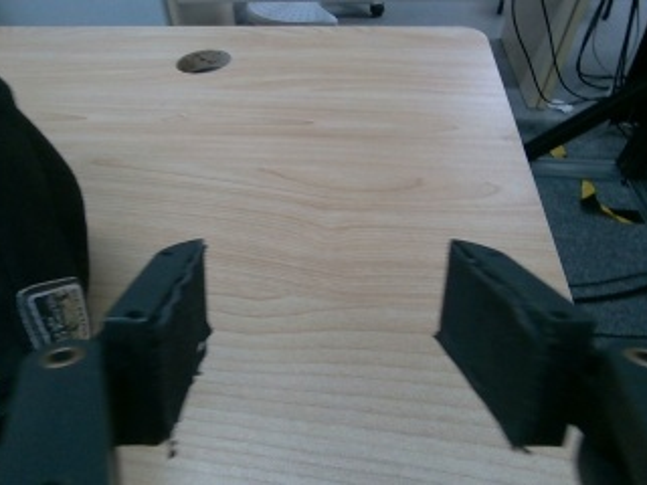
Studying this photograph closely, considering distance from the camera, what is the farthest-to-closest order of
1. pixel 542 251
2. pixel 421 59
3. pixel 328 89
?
pixel 421 59
pixel 328 89
pixel 542 251

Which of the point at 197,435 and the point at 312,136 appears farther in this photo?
the point at 312,136

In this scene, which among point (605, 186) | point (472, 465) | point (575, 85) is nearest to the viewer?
point (472, 465)

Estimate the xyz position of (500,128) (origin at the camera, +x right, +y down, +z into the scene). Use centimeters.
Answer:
(11.5, -7.5, 29.7)

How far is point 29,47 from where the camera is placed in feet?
1.405

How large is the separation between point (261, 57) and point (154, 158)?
0.538 feet

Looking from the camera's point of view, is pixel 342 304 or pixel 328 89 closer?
pixel 342 304

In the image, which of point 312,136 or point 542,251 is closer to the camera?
point 542,251

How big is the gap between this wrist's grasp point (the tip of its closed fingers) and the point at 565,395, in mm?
58

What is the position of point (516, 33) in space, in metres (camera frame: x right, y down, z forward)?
(0.647, -0.707, 1.530)

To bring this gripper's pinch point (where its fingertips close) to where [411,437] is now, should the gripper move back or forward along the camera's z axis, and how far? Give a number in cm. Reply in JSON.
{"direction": "forward", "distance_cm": 4.6}

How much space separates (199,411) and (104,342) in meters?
0.110

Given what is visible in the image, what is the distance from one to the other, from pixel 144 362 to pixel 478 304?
62 millimetres

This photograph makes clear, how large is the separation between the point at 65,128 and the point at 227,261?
199mm

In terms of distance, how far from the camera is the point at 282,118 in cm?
31.5

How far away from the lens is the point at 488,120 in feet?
0.998

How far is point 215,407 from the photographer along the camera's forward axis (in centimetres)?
16.6

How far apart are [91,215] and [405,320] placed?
18.4cm

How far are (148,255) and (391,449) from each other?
0.487 feet

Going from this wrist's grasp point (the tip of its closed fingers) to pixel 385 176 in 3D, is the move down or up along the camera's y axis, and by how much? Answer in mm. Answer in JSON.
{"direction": "up", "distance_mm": 45}

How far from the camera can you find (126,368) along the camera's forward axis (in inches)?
2.63

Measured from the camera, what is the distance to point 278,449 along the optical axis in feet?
0.508

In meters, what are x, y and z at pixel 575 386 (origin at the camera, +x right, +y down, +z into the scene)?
(0.040, 0.023, 0.073)

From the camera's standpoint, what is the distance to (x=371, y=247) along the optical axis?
0.223 meters

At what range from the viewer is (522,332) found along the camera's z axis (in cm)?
7.4

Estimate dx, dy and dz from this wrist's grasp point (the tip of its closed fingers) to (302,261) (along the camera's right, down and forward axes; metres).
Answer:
(-0.011, 0.003, 0.105)

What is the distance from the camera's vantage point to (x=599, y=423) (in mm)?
68
